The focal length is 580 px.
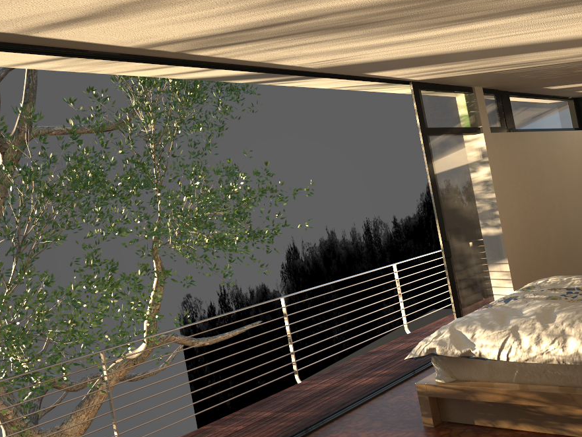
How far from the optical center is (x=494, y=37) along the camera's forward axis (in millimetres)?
3409

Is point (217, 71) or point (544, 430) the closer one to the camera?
point (544, 430)

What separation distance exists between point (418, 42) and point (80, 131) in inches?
388

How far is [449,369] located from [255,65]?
2.34 metres

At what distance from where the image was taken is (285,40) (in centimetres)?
322

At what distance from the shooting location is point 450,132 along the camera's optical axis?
554 centimetres

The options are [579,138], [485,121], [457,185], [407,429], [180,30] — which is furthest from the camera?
[579,138]

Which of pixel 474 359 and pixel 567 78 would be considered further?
pixel 567 78

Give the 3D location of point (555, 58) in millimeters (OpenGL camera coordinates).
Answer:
(2039, 1238, -4314)

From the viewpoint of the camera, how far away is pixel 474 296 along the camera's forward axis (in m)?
5.43

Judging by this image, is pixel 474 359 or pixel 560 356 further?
pixel 474 359

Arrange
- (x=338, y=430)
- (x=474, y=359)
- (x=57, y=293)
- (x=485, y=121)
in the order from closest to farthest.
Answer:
(x=474, y=359), (x=338, y=430), (x=485, y=121), (x=57, y=293)

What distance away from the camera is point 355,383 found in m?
4.80

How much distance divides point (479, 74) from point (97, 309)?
15.9ft

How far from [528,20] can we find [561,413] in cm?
210

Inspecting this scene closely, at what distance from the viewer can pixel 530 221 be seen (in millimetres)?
6348

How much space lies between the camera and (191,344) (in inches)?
481

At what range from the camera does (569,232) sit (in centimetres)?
702

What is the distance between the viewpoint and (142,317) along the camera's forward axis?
7316 millimetres

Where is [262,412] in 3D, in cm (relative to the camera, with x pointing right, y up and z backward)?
(-21, -149, -455)

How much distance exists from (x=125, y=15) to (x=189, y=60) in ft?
3.60

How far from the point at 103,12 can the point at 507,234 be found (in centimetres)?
473

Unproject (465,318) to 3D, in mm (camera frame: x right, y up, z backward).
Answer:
(1084, -623, -3552)
